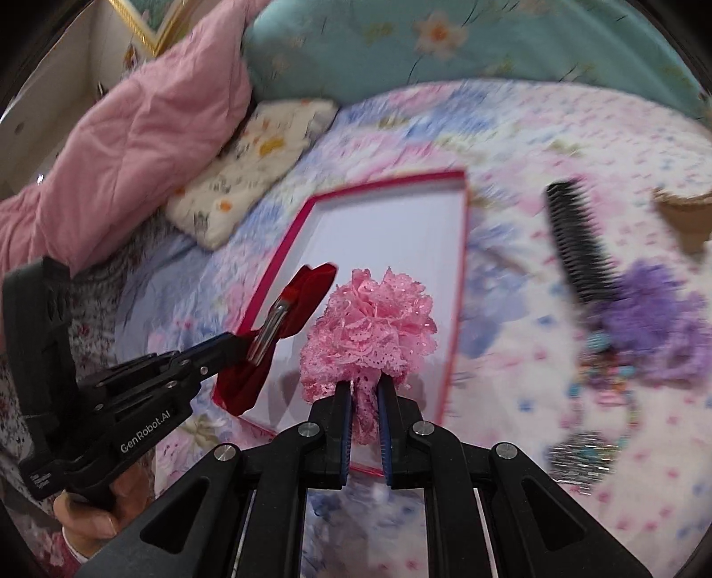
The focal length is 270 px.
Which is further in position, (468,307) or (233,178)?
(233,178)

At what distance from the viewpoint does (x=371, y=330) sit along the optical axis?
11.9cm

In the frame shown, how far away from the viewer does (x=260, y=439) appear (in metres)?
0.222

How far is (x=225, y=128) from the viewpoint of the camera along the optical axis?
1.574 ft

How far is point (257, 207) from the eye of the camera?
0.481m

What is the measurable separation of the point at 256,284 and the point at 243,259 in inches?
3.36

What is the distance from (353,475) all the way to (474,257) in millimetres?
203

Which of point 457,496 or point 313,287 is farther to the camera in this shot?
point 313,287

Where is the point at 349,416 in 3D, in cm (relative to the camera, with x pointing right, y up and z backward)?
(-0.4, -3.8, -8.7)

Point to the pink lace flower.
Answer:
[366, 329]

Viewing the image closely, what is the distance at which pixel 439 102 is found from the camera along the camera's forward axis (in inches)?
14.23

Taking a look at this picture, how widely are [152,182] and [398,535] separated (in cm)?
62.2

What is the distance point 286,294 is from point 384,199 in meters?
0.199

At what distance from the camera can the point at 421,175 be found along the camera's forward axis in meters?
0.276

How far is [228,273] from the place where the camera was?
0.395 metres

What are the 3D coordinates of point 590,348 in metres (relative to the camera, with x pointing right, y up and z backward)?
(0.163, -0.031, -0.143)

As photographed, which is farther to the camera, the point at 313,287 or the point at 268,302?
the point at 268,302

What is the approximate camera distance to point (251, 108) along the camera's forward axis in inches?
22.62
